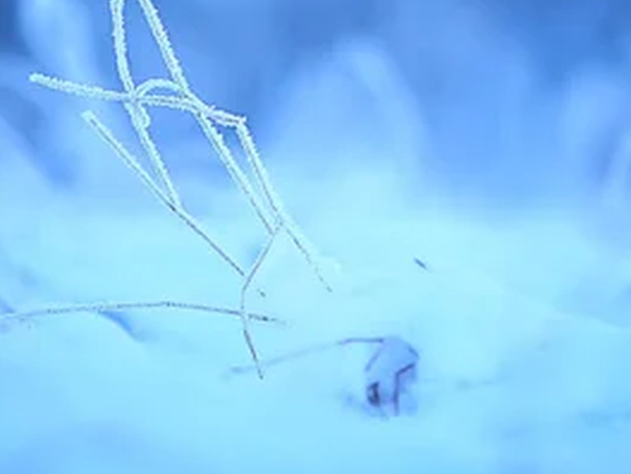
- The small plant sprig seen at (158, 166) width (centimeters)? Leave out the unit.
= 9.7
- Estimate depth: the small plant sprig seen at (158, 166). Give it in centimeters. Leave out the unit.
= 68.0
